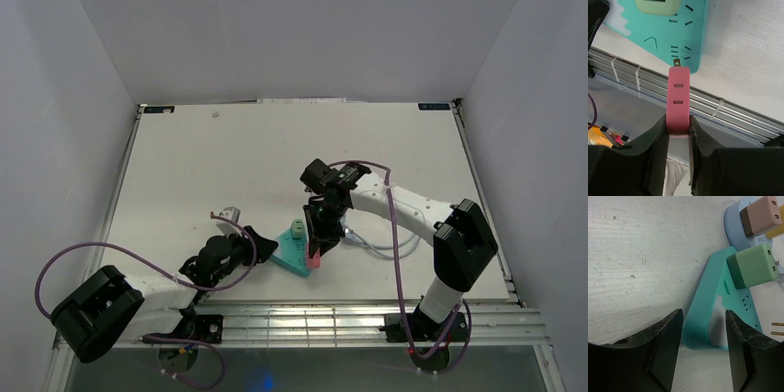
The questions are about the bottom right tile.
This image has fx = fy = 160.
Q: What's the minimum gripper opening that fits around the green plug at pixel (753,267)? Answer in cm. Round it.
A: ~5 cm
Q: Is the round pale-blue hub at pixel (734,218) or is the strip at pixel (712,298) the farther one from the camera?
A: the round pale-blue hub
Q: Find the real distance, not the image one, between the brown plug at pixel (761,214) and the strip at pixel (712,298). Answer in cm. Round it.
A: ~14 cm
Q: Depth to the brown plug at pixel (761,214), please. Answer in cm. Round it.
A: ~21 cm
Q: how far apart the round pale-blue hub at pixel (734,218) and the green plug at pixel (753,267)
Answer in cm. Round it.
A: ~10 cm
